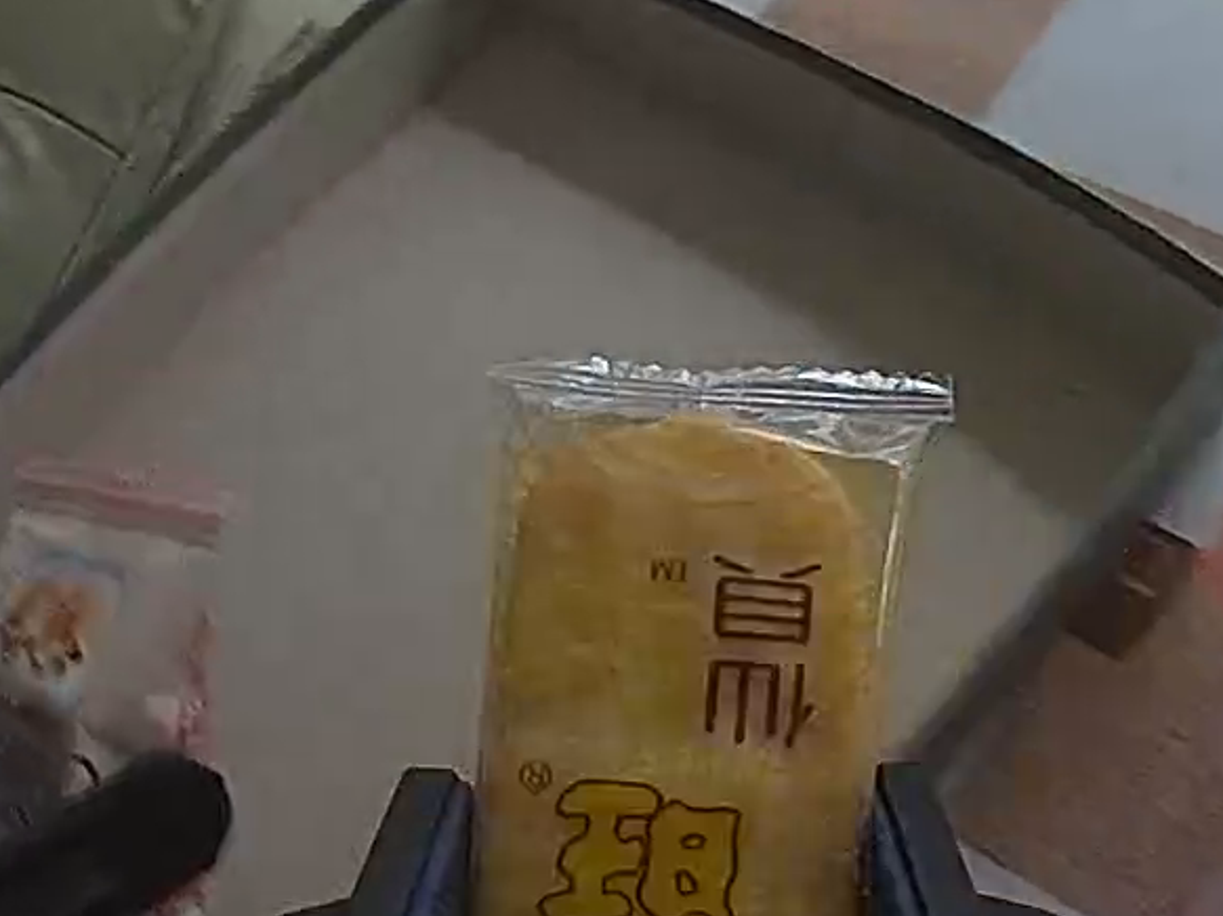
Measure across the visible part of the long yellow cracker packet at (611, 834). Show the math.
True size ≈ 3.2 cm
Opposite edges: (479, 823), (855, 857)
Size in the image = √((855 − 479)² + (857 − 823)²) = 378 px
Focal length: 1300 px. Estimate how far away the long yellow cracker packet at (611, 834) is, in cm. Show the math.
Distance = focal length × true size ÷ size in the image = 1300 × 3.2 ÷ 378 = 11.0 cm
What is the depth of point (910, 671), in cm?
21.0
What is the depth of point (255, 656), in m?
0.246
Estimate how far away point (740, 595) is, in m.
0.109
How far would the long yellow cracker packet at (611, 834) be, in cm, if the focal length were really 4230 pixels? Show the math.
Distance = focal length × true size ÷ size in the image = 4230 × 3.2 ÷ 378 = 35.8 cm
